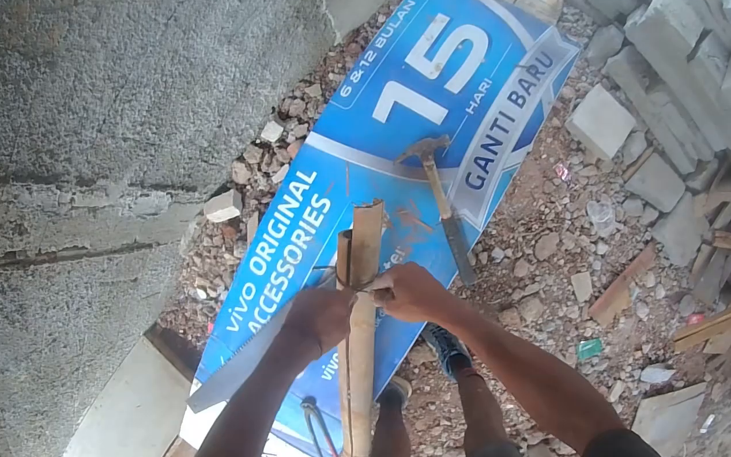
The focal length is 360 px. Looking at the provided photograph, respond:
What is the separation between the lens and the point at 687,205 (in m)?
0.905

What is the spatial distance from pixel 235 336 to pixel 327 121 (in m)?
0.510

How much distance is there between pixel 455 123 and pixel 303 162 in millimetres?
312

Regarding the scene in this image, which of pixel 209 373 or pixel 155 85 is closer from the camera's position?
pixel 155 85

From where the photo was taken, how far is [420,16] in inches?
25.80

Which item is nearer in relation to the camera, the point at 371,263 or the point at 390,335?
the point at 371,263

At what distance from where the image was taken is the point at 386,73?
669 mm

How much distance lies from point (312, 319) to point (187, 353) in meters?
1.233

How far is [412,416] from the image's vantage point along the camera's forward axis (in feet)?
3.660

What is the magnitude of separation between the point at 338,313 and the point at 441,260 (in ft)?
0.921

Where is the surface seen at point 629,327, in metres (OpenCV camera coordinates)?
(0.986, 0.402, 1.038)

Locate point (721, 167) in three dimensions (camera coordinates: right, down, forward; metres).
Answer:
(1.385, -0.232, 0.847)

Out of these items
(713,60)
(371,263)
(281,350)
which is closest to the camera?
(281,350)

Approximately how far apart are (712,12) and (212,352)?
1.759 meters

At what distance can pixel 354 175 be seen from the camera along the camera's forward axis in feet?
2.232

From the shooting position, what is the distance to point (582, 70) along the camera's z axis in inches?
40.76

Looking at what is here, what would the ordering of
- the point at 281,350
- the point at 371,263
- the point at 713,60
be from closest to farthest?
the point at 281,350 < the point at 371,263 < the point at 713,60

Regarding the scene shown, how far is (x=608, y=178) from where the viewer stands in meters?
1.051

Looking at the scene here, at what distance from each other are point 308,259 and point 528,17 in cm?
70.2

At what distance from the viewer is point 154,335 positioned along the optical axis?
1.278 meters

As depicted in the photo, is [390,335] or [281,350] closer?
[281,350]

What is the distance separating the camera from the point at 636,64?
0.894 metres

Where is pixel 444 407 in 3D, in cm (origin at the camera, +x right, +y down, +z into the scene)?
(25.1, 62.8, 110.4)
